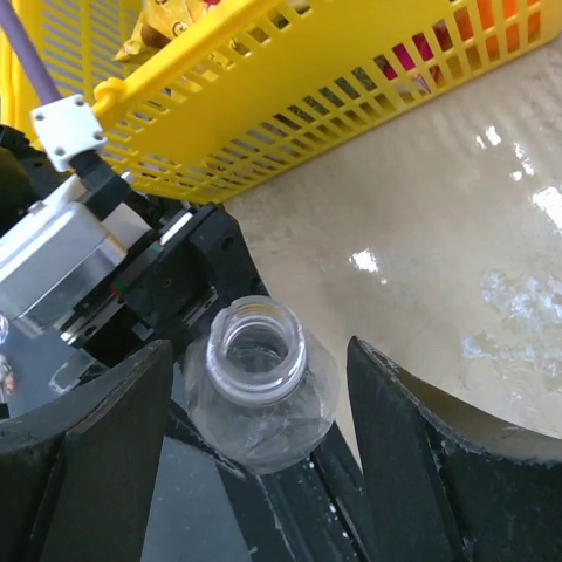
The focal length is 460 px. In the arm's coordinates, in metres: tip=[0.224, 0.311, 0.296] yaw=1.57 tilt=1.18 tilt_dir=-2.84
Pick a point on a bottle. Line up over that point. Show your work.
Bottle: pixel (261, 379)
Where the gripper would land: (257, 343)
Error right in the image ≈ 0.007 m
Error up in the image ≈ -0.012 m
Image right, in the arm's axes = (cos(yaw), sin(yaw)) = (cos(1.57), sin(1.57)) = (0.001, 1.000)
Image up, in the arm's axes = (-sin(yaw), cos(yaw)) = (-1.000, 0.001)
Move = error right × image right + error up × image up = 0.007 × (0.001, 1.000) + (-0.012) × (-1.000, 0.001) = (0.012, 0.007) m
Goal = tip + move = (0.224, 0.311) + (0.012, 0.007) = (0.236, 0.318) m
Distance to move = √(0.012² + 0.007²) = 0.014 m
Lined up before the move (within 0.02 m)? 0.014 < 0.02, so yes
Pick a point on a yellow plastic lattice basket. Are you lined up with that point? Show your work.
Yellow plastic lattice basket: pixel (201, 125)
Where the gripper would land: (257, 343)
Error right in the image ≈ -0.153 m
Error up in the image ≈ 0.196 m
Image right, in the arm's axes = (cos(yaw), sin(yaw)) = (cos(1.57), sin(1.57)) = (0.001, 1.000)
Image up, in the arm's axes = (-sin(yaw), cos(yaw)) = (-1.000, 0.001)
Move = error right × image right + error up × image up = -0.153 × (0.001, 1.000) + 0.196 × (-1.000, 0.001) = (-0.196, -0.153) m
Goal = tip + move = (0.224, 0.311) + (-0.196, -0.153) = (0.028, 0.158) m
Distance to move = √((-0.196)² + (-0.153)²) = 0.249 m
Lined up (within 0.02 m)? 0.249 ≥ 0.02, so no
